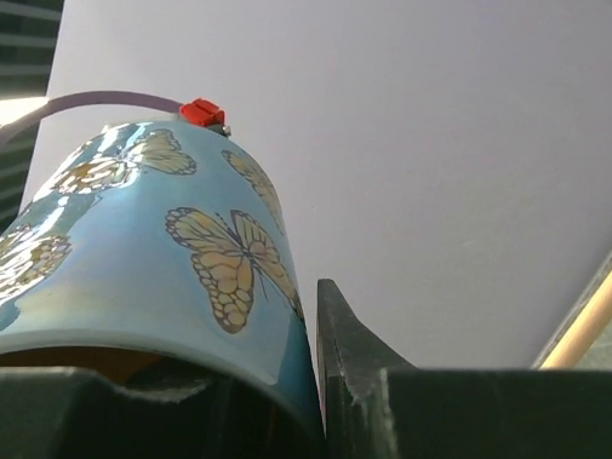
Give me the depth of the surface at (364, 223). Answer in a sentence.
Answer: In this image, the depth of the surface at (364, 223) is roughly 74.3 centimeters.
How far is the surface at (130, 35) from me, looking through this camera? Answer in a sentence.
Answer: The z-distance from the camera to the surface at (130, 35) is 69.8 centimeters.
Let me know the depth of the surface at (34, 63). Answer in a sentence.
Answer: Looking through the camera, the surface at (34, 63) is about 259.3 centimeters away.
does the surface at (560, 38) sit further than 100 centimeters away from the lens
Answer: no
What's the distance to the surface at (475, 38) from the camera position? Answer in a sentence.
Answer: The estimated depth of the surface at (475, 38) from the camera is 64.3 centimeters.
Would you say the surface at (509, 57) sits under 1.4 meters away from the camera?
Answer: yes
